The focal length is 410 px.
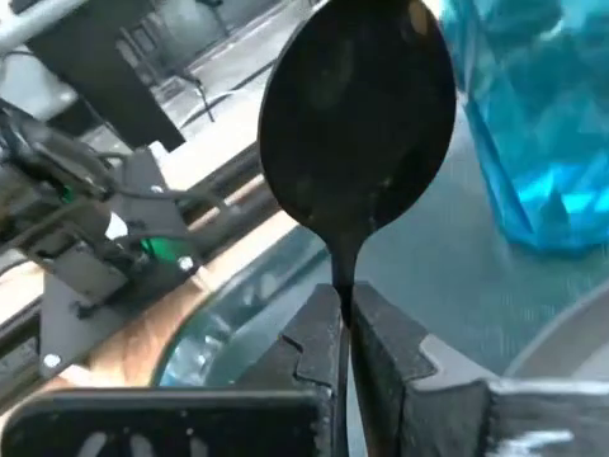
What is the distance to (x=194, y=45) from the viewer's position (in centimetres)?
262.8

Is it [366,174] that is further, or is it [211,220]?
[211,220]

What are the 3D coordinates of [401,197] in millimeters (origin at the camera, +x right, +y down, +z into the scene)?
(24, -8, 101)

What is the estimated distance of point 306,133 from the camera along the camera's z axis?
9.5 centimetres

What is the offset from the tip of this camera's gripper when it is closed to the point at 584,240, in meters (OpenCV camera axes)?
(0.106, -0.013, 0.061)

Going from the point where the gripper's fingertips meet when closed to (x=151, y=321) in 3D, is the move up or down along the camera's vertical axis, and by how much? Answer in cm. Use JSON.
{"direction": "down", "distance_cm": 4.0}

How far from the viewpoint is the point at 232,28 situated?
105.35 inches

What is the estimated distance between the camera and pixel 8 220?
0.204 metres

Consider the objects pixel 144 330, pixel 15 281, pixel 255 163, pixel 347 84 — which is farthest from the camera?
pixel 15 281

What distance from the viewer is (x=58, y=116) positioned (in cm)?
48.8

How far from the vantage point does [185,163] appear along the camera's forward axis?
33.6 cm

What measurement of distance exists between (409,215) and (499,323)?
0.249 feet

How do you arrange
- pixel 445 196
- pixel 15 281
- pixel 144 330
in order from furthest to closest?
pixel 15 281
pixel 144 330
pixel 445 196

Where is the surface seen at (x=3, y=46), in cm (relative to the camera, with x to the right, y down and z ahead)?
(-34.1, -20.6, 45.9)

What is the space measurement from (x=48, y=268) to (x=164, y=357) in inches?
3.70

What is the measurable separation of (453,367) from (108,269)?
242mm

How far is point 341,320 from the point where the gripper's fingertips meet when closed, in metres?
0.025

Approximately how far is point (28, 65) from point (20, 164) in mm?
366

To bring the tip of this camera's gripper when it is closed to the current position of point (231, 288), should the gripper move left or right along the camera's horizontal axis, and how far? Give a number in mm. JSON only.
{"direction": "left", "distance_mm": 53}

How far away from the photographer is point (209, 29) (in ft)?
8.662

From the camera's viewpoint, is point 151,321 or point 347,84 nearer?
point 347,84

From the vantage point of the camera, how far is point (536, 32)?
0.143 meters

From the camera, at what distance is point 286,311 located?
8.58 inches

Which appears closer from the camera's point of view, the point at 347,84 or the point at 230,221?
the point at 347,84

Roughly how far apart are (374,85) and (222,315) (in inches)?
6.65

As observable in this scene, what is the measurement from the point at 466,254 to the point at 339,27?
0.142 m

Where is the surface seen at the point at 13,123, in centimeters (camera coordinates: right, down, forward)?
(-14.4, -5.2, 20.1)
